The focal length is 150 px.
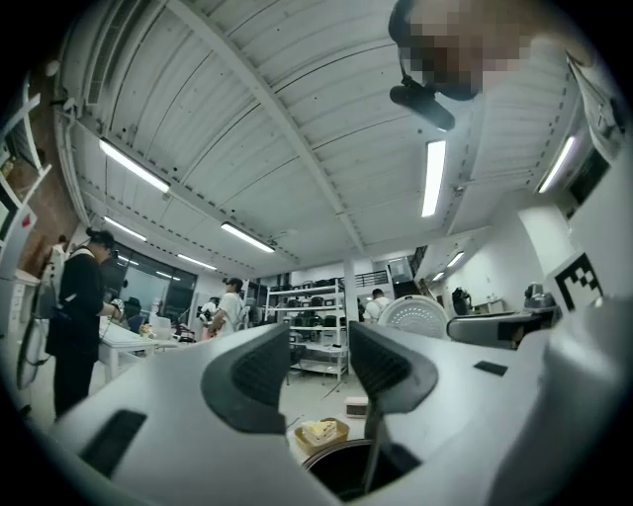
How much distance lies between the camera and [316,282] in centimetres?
369.3

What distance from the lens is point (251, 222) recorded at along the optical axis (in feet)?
8.904

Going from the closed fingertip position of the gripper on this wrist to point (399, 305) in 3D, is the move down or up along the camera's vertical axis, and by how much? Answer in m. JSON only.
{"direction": "down", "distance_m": 0.153}

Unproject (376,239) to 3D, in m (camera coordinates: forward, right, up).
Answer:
(3.381, 1.312, 0.291)

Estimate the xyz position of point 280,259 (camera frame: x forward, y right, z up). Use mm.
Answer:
(4235, -1159, -215)

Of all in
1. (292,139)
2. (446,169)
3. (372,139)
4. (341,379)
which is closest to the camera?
(292,139)

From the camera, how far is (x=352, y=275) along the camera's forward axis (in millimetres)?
3465

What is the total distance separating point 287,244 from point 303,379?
2873 mm

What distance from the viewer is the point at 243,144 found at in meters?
1.397

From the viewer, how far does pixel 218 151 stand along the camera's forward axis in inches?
55.61

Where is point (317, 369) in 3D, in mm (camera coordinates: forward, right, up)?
(2466, -49, -2281)

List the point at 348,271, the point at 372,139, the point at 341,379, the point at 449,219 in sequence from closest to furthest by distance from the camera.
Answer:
the point at 372,139, the point at 341,379, the point at 449,219, the point at 348,271

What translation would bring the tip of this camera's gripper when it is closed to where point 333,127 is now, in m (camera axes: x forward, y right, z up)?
(1.189, 0.131, 1.358)

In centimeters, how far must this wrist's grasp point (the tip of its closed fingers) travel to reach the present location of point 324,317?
311.8

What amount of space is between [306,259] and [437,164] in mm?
3620

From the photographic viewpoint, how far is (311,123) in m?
1.246

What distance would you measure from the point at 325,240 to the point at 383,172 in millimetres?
1942

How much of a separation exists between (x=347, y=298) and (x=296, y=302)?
4.099ft

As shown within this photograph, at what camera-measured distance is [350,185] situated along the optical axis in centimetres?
201.1

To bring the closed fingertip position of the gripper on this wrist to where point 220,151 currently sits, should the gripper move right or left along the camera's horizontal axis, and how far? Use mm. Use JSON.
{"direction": "left", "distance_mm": 1233}

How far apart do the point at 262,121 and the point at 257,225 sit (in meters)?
1.941

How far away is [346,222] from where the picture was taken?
98.43 inches

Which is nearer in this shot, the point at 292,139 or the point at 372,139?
the point at 292,139

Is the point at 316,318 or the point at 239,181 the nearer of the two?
the point at 239,181

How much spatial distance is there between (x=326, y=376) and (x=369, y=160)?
364.9 cm

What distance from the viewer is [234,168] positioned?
1663 mm
